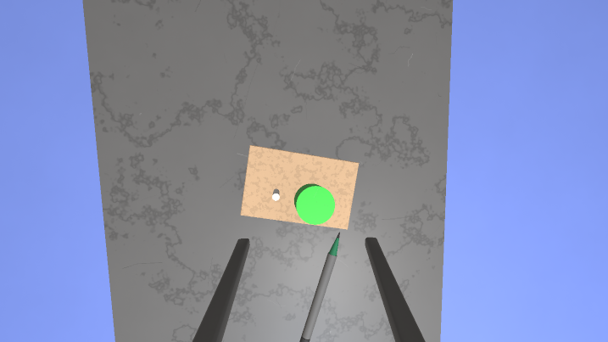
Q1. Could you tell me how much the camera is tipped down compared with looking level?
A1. 84 deg.

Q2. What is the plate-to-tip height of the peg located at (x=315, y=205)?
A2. 1.1 inches.

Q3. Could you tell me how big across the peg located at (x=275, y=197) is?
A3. 0.2 inches.

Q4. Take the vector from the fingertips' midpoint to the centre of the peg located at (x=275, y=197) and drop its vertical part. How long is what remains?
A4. 1.0 inches.

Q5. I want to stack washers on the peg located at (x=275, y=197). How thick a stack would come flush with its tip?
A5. 1.6 inches.

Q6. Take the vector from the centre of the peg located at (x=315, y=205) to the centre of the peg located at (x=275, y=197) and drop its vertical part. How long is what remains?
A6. 1.3 inches.

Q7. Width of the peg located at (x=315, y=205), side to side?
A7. 1.2 inches.

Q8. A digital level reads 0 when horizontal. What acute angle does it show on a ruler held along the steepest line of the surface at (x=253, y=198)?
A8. 0 deg.

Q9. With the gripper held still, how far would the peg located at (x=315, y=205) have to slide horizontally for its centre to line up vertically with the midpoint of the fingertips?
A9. 0.7 inches.

